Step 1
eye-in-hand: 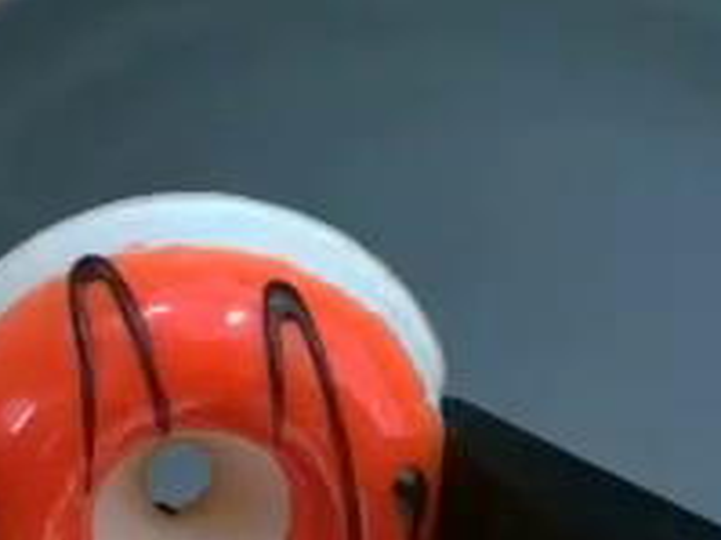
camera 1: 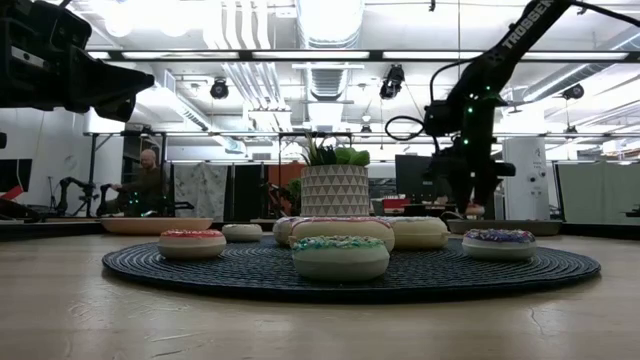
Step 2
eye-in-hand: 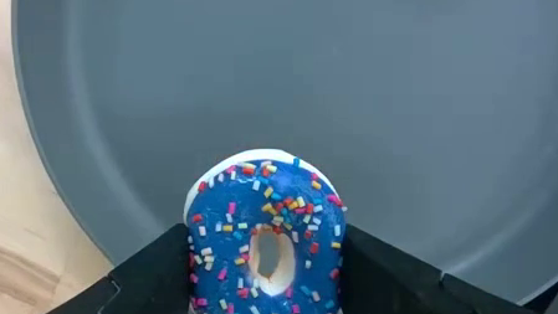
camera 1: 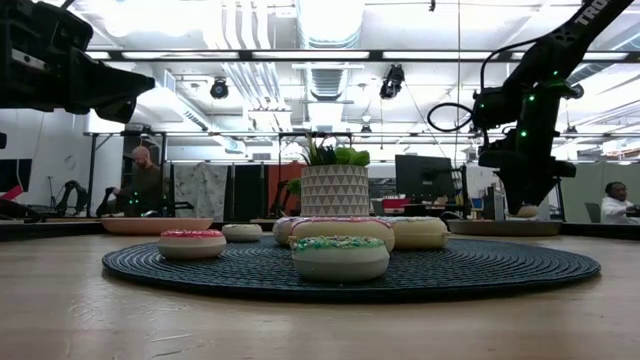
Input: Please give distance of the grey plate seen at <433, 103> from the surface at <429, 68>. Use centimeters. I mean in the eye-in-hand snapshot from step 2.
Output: 1.2 cm
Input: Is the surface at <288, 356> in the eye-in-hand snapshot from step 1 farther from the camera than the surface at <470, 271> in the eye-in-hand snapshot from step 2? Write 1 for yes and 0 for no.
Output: 0
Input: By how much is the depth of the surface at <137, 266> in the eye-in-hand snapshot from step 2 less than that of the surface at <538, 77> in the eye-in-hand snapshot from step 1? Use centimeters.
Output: 7.5 cm
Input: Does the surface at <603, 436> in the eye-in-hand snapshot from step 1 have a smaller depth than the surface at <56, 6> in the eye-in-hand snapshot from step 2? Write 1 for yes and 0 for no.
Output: 0
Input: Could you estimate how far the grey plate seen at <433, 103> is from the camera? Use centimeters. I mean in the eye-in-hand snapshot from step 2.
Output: 14.5 cm
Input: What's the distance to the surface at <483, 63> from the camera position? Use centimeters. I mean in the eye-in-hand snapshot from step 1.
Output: 14.7 cm
